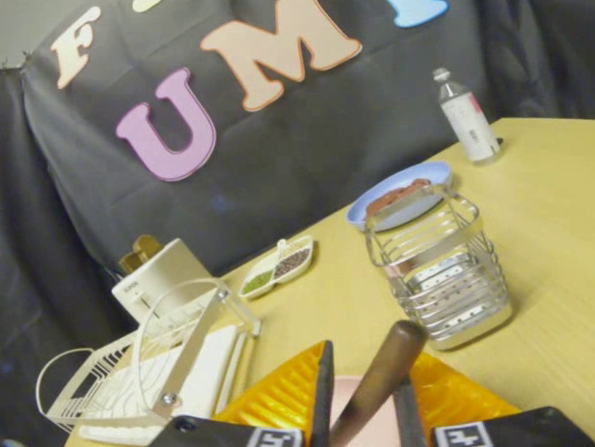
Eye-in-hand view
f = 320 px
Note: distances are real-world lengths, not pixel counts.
distance the point at <550, 221> to the point at <152, 265>:
556 millimeters
more distant of the point at <550, 221> / the point at <149, 296>:
The point at <149, 296>
viewer distance to the point at <152, 265>:
494 millimeters
